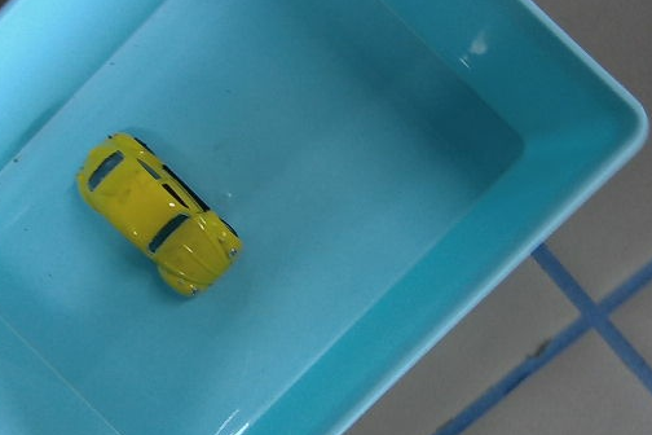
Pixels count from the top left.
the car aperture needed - 4.6 cm
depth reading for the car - 33.6 cm
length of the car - 10.7 cm
